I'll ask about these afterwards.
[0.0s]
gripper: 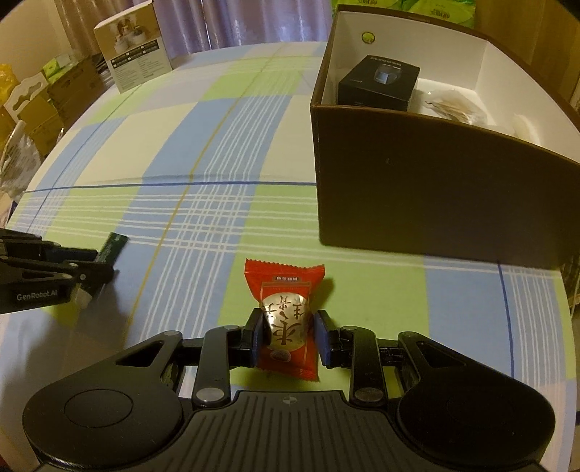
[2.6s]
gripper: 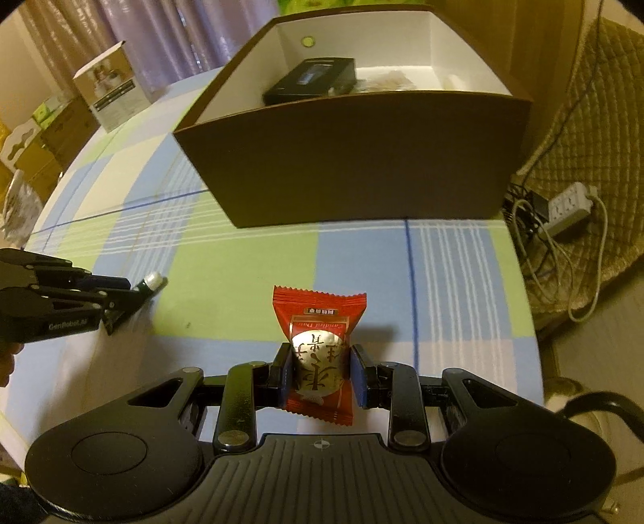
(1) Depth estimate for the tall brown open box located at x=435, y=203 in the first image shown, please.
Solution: 5.6 inches.
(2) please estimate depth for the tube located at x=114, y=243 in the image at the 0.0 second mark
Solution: 9.2 inches.
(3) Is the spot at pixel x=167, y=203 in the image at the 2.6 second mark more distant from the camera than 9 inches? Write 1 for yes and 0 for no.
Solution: 1
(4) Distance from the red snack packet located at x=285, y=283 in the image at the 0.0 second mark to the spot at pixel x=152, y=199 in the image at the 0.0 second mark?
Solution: 7.7 inches.
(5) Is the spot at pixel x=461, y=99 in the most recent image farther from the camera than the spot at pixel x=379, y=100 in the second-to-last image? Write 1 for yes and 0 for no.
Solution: 0
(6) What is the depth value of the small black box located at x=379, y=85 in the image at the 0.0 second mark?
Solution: 9.8 inches.
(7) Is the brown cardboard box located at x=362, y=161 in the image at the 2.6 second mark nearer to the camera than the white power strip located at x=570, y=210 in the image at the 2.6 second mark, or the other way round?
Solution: The brown cardboard box.
